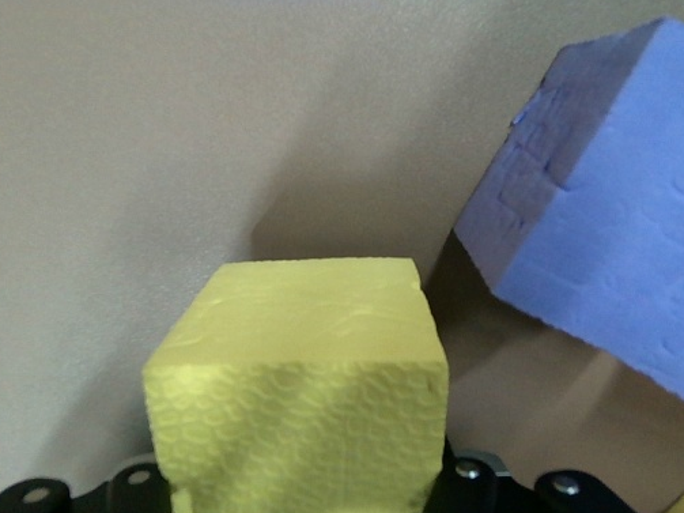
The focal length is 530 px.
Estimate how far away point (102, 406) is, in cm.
19.3
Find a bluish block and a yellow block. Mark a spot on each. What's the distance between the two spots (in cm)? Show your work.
Bluish block: at (623, 219), depth ≈ 10.3 cm
Yellow block: at (297, 383), depth ≈ 10.2 cm
Gap in the image plane ≈ 7.1 cm
Depth gap = 10.3 - 10.2 = 0.1 cm
Distance = √(gap in the image plane² + depth gap²) = √(7.1² + 0.1²) = 7.1 cm
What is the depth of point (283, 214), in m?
0.169
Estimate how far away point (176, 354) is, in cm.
10.5
